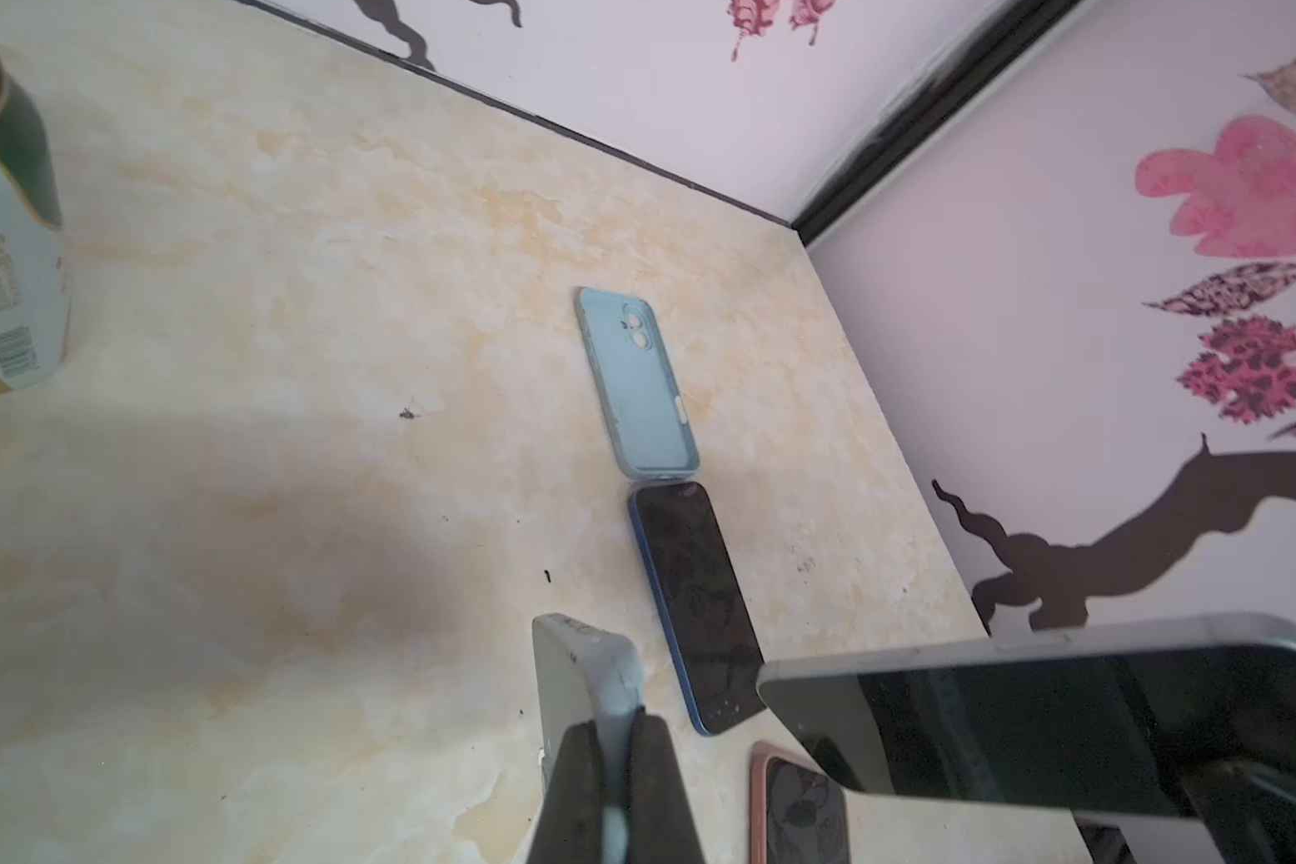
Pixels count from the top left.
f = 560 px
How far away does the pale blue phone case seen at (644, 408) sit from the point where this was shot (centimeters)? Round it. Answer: 43
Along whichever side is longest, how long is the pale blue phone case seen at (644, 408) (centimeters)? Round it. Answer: 15
